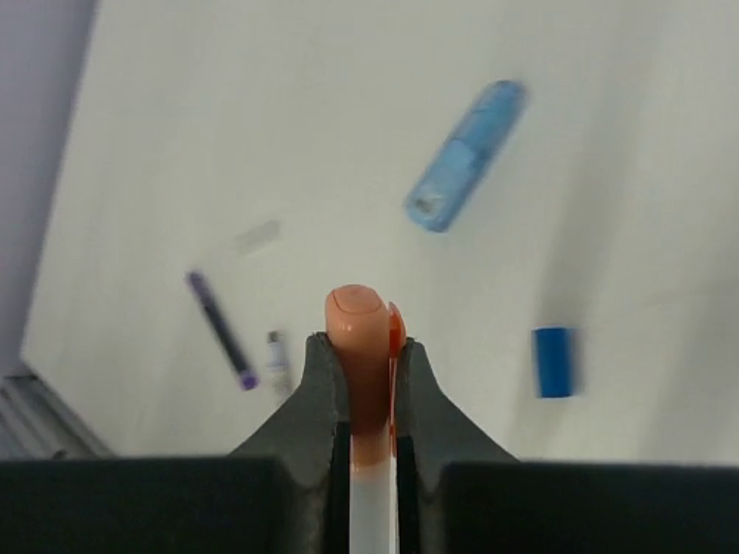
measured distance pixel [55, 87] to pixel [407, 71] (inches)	20
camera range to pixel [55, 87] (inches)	26
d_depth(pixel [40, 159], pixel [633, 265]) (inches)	17
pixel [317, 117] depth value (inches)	15
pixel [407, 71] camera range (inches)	13
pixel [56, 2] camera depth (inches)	25
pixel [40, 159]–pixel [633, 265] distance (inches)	26
